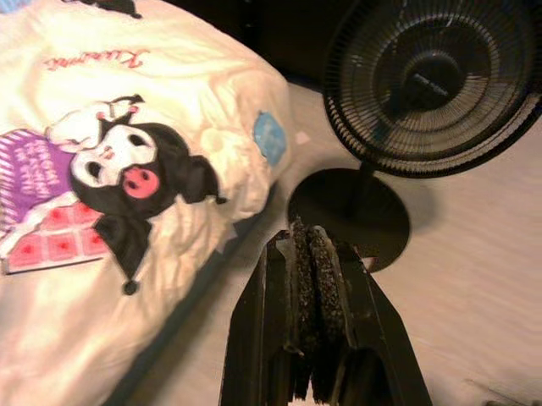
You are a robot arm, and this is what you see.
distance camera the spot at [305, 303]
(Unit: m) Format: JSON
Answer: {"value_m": 0.076}
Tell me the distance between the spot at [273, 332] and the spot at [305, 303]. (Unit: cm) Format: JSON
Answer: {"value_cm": 1.2}
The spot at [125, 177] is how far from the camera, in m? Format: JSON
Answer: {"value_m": 0.424}
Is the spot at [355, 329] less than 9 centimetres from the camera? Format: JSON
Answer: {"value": true}
